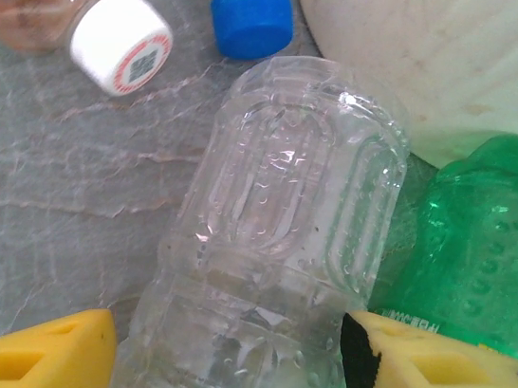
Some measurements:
Q1. Suppose a detector swapped the horizontal pixel positions of the green bottle seen at column 466, row 261 and the blue cap seen at column 252, row 16, with x growing rightward. Would the x-value it gives the blue cap seen at column 252, row 16 be too small or too large?
(1) too small
(2) too large
A1. 2

Q2. With pixel rows counted downward from the top edge, which has the smaller row number, the blue cap seen at column 252, row 16 or the green bottle seen at column 466, row 261?
(1) the blue cap
(2) the green bottle
A2. 1

Q3. Trimming a strip off just one side edge, which side, left or right, would you crop to cut out the green bottle seen at column 466, row 261 but keep the blue cap seen at column 252, row 16?
(1) left
(2) right
A3. 2

